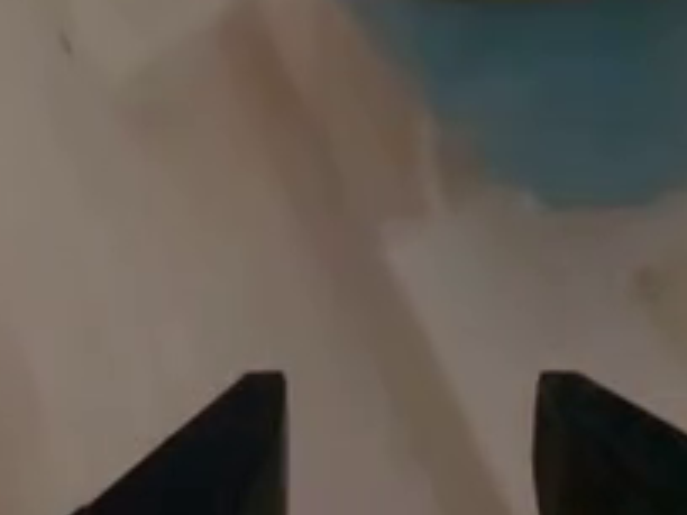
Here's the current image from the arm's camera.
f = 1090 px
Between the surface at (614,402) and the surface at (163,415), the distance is 181 millimeters.
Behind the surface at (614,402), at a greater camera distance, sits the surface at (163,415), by 166 millimeters.
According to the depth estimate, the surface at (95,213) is 285 millimeters from the camera.
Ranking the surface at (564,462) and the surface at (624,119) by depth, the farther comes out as the surface at (624,119).
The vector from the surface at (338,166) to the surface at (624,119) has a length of 94 millimeters.
